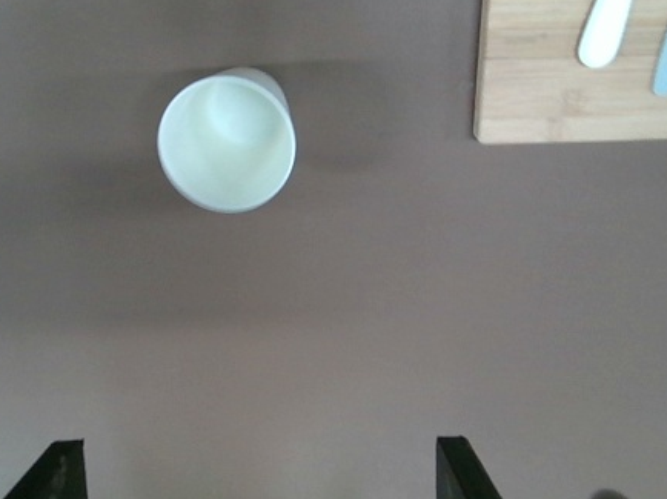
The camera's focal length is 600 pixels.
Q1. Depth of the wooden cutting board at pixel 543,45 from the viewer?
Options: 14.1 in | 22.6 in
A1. 14.1 in

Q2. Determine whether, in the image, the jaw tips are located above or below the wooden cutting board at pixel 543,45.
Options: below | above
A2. below

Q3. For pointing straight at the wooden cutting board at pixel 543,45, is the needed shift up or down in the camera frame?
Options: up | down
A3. up

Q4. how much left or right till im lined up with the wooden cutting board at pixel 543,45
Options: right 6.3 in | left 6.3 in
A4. right 6.3 in

